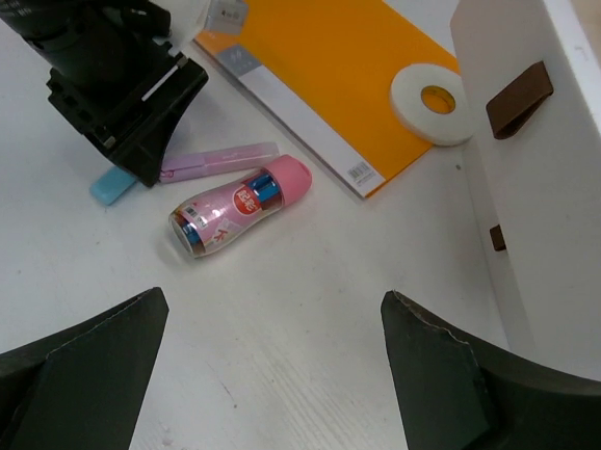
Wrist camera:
(1) Is less or more of the pink bottle at column 210, row 218 found on the photo's left half than on its right half?
A. less B. more
Solution: B
(2) Does moving the pink bottle at column 210, row 218 to the image centre require increasing its x-coordinate?
A. no B. yes
Solution: B
